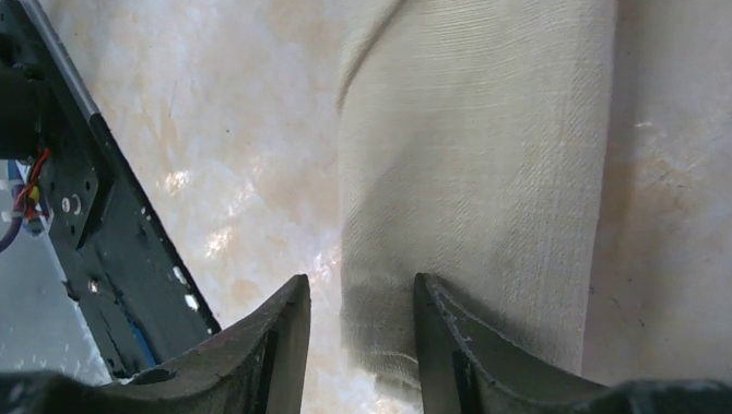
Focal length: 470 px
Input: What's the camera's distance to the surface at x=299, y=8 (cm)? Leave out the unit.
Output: 18.4
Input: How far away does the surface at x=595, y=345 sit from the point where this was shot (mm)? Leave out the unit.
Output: 124
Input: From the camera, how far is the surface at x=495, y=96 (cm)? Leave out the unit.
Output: 13.3
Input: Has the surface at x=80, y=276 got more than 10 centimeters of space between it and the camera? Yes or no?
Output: yes
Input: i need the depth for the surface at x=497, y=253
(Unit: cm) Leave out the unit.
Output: 13.2
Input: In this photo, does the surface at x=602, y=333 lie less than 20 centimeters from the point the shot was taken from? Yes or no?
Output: yes
